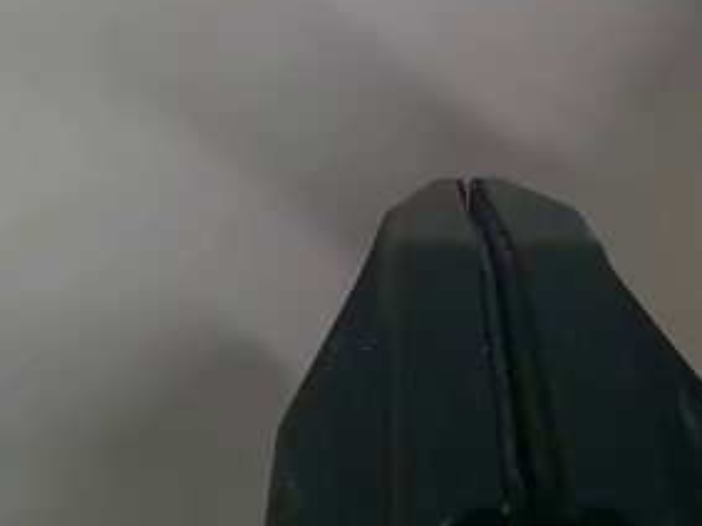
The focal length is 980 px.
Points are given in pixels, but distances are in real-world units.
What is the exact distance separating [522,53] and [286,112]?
43 millimetres

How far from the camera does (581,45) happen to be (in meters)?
0.16

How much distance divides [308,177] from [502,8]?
0.05m

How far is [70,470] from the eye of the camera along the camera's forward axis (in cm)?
10.9

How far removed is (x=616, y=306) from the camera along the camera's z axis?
6.9 cm

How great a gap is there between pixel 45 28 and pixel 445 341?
10.0 centimetres

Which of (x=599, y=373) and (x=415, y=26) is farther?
(x=415, y=26)

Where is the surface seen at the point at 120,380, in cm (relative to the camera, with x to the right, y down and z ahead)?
(-2.7, 1.3, 11.6)

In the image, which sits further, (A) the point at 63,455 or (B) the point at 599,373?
(A) the point at 63,455

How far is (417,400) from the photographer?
65 millimetres

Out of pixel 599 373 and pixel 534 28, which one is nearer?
pixel 599 373

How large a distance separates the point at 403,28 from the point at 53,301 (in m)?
0.07

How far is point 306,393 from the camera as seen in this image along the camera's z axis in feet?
0.23

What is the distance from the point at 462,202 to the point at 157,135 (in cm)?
6.5

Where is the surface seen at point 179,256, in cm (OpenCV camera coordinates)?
(-2.2, -0.1, 12.7)

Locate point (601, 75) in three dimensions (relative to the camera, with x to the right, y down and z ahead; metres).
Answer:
(0.042, -0.031, 0.160)

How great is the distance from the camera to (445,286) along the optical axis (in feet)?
0.23

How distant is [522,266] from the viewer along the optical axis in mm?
71

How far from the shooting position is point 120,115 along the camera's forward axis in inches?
5.38

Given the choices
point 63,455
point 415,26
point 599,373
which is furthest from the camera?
point 415,26

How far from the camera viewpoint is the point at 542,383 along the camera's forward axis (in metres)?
0.06

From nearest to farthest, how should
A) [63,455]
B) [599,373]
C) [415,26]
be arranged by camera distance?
[599,373], [63,455], [415,26]
